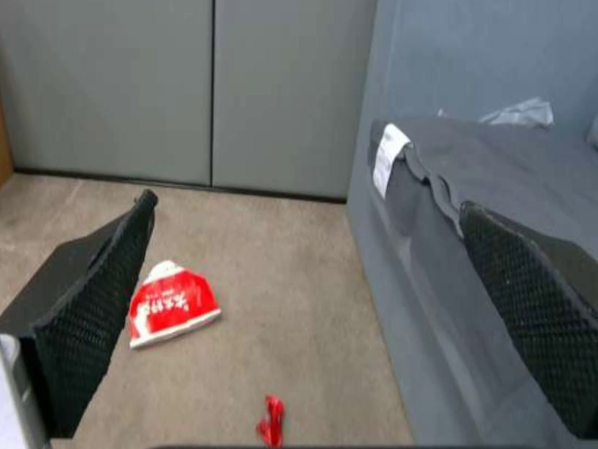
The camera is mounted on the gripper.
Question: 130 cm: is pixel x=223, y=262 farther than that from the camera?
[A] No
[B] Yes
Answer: A

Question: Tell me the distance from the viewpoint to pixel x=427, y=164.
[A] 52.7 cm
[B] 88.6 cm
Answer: A

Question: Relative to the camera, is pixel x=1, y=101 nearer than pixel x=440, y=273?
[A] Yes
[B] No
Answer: B

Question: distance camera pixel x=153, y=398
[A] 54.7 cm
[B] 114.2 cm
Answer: A

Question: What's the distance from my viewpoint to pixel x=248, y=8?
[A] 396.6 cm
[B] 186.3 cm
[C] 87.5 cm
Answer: C

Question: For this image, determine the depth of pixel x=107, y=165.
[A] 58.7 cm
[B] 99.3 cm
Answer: B

